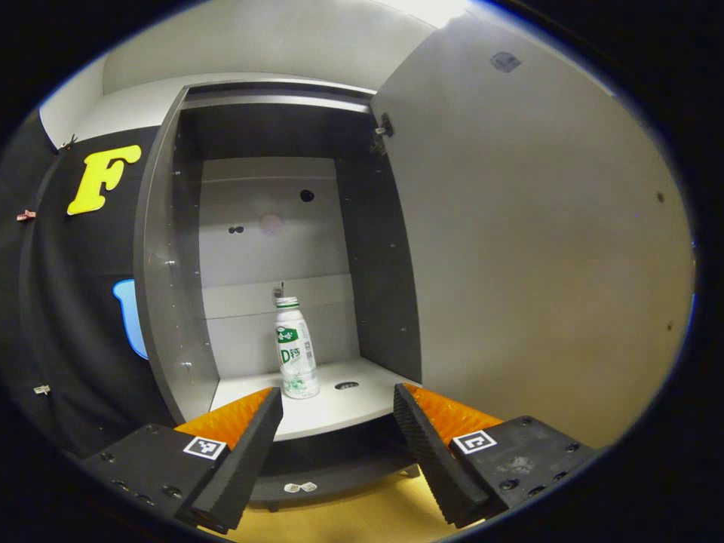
Which is at less depth: the white bottle near 296,348 or the grey cabinet near 168,249?
grey cabinet

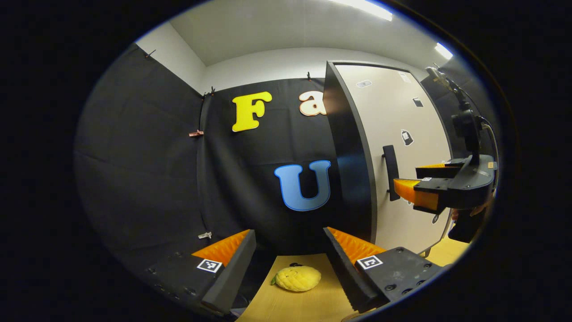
Which is at less depth: the point at 347,72 or the point at 330,213?
point at 347,72

